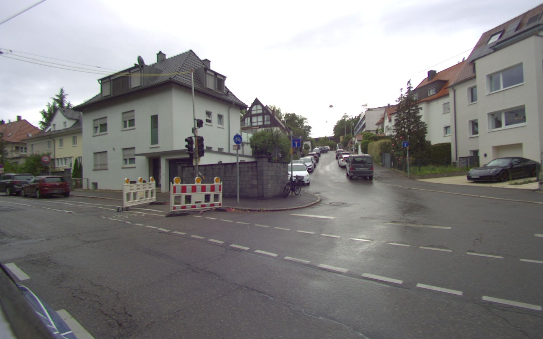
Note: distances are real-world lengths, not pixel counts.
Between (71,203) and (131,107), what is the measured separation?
31.5 ft

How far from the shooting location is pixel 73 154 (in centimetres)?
3887

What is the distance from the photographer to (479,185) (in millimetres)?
14734

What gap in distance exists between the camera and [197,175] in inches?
605

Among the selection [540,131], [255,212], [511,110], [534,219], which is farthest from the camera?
[511,110]

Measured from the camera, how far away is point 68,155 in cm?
3952

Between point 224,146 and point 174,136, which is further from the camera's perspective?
point 224,146

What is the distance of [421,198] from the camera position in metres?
11.8

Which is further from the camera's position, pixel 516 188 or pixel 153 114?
pixel 153 114

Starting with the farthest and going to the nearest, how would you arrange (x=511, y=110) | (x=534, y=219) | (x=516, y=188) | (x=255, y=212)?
1. (x=511, y=110)
2. (x=516, y=188)
3. (x=255, y=212)
4. (x=534, y=219)

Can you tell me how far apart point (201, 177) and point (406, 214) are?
33.8 ft

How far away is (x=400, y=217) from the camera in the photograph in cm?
804

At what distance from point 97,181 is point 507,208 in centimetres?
2769

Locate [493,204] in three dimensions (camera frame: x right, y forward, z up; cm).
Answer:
(782, 976, -120)

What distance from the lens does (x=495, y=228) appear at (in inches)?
244

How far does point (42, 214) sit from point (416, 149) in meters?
29.9

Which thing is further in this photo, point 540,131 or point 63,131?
point 63,131

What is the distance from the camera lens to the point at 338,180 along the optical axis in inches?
892

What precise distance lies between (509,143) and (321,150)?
5605cm

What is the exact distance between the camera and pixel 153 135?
21.5 m

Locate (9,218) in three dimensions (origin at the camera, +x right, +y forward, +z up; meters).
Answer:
(-9.04, 9.90, -1.72)

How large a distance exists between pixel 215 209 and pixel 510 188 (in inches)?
533

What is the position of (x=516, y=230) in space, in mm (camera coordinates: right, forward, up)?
(5258, 5957, -1269)
